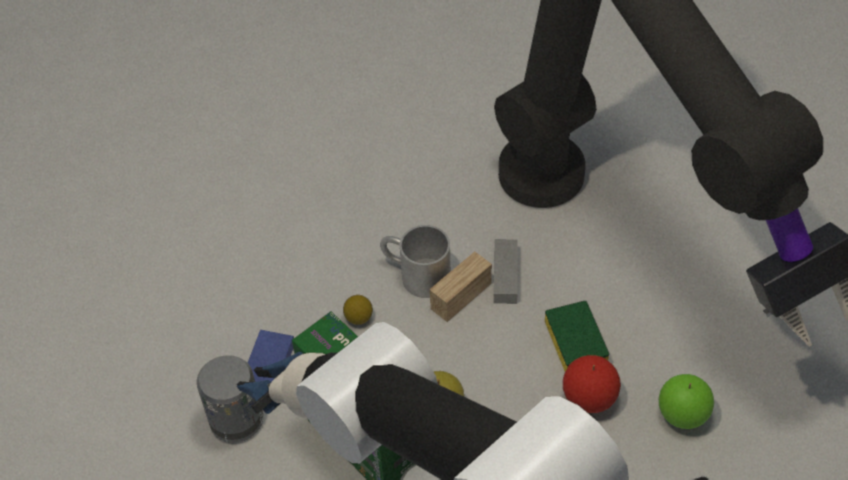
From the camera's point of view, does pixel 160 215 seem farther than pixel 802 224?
Yes

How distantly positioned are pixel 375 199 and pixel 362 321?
0.794ft

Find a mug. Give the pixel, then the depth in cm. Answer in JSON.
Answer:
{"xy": [421, 251], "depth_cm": 192.8}

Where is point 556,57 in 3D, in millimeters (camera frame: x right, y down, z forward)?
(177, -244, 1758)

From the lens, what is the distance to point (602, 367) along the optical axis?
5.706 feet

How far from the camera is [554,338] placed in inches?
72.06

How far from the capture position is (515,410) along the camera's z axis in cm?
178.4

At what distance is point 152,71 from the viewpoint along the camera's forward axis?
2209 millimetres

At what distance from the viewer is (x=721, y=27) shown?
2.23m

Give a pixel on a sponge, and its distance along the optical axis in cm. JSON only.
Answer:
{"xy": [575, 332], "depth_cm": 182.5}

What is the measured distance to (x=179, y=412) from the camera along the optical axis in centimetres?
180.0

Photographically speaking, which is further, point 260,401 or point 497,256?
point 497,256

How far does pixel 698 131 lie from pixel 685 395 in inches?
21.10

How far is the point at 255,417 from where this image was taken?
1.75 meters

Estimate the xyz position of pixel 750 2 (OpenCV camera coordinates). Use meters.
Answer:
(0.563, -0.409, 2.263)

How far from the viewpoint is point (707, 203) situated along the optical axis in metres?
1.99

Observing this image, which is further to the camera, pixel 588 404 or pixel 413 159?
pixel 413 159

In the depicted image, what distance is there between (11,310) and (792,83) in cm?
127.5

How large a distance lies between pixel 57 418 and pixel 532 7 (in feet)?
3.47
